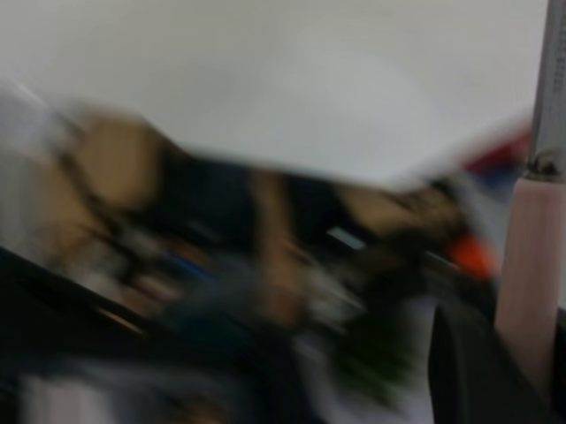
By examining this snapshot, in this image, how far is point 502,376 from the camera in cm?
9.2

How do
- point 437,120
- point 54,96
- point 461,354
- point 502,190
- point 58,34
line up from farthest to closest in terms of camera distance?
point 502,190 → point 437,120 → point 54,96 → point 58,34 → point 461,354

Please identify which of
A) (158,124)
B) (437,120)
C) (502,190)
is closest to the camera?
(158,124)

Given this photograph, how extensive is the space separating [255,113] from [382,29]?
0.366 feet

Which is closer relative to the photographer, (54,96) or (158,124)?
(54,96)

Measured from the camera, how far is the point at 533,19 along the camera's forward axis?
438 millimetres

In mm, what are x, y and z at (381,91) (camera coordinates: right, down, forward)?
(78, -107, 457)

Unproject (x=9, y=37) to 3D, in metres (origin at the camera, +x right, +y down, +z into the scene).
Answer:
(-0.154, -0.100, 0.302)

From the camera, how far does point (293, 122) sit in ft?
1.484

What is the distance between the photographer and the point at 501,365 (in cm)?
9.6

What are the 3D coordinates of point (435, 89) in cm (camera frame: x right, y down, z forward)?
(13.2, -11.6, 49.1)

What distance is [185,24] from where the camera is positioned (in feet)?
1.089

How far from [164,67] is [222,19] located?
2.04 inches

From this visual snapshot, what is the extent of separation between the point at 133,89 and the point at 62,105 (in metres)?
0.048

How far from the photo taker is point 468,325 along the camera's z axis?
0.110 meters

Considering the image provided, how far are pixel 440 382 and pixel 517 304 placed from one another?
0.025 metres

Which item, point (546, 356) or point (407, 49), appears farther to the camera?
point (407, 49)

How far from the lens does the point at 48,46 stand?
1.040 ft

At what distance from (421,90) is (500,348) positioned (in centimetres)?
41.1

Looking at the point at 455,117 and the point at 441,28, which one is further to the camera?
the point at 455,117

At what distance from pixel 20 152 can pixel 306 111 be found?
22.0cm

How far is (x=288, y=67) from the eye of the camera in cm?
38.3

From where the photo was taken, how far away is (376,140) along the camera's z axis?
0.547 metres
